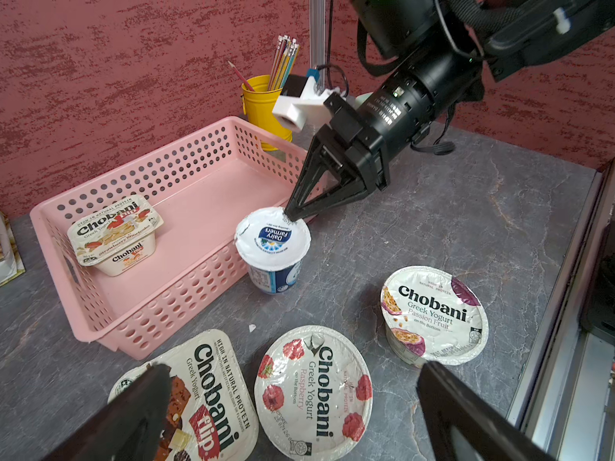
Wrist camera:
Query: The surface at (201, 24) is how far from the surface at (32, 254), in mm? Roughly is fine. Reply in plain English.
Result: roughly 524 millimeters
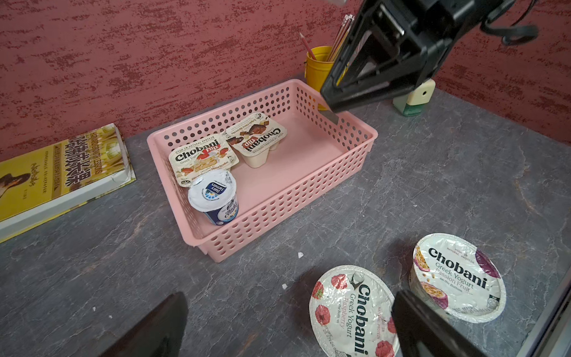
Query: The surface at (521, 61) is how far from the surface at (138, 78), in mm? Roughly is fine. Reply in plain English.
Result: roughly 899 millimeters
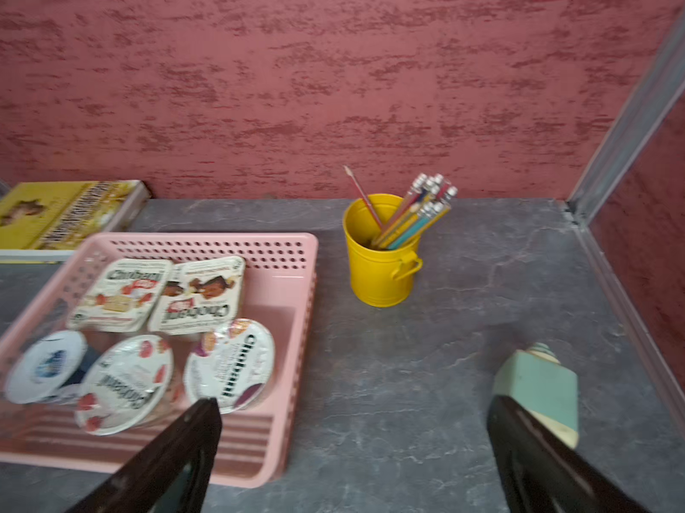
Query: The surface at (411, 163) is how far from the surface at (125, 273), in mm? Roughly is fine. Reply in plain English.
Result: roughly 477 millimeters
